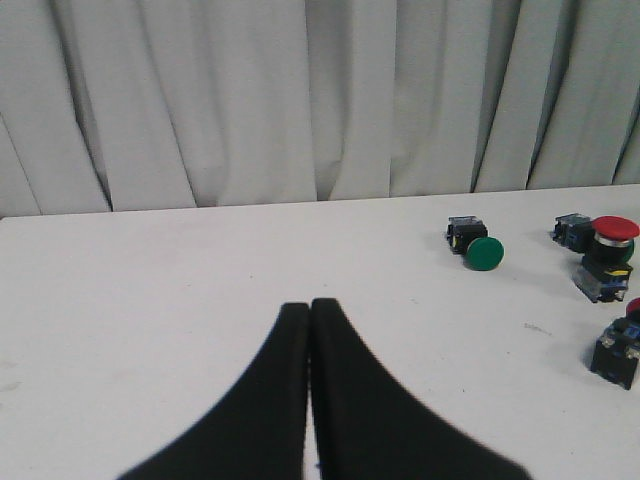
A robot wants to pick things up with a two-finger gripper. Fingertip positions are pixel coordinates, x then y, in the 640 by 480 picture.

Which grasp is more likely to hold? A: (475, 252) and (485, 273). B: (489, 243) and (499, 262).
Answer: A

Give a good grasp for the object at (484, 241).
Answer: [[453, 259], [514, 266]]

